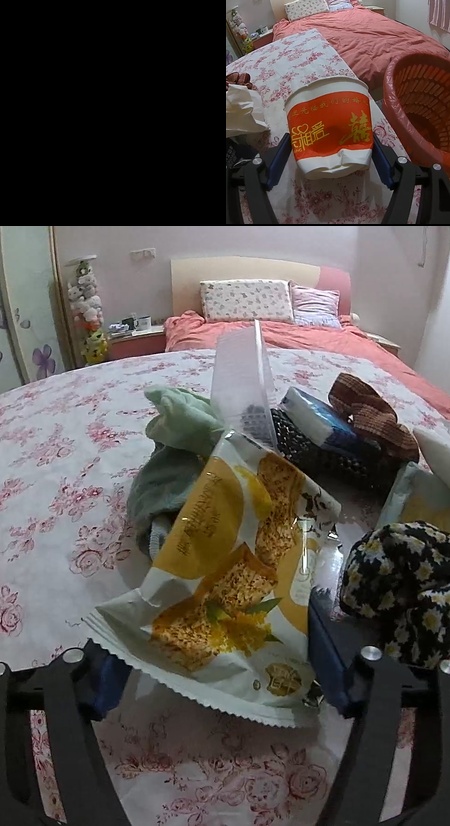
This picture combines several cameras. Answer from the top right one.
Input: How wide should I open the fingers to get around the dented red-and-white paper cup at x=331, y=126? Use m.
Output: 0.069 meters
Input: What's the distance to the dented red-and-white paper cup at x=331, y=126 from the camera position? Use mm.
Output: 101 millimeters
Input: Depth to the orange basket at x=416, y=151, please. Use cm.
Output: 13.1 centimeters
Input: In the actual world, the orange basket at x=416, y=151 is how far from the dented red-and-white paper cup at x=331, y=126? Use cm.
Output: 12.1 centimeters
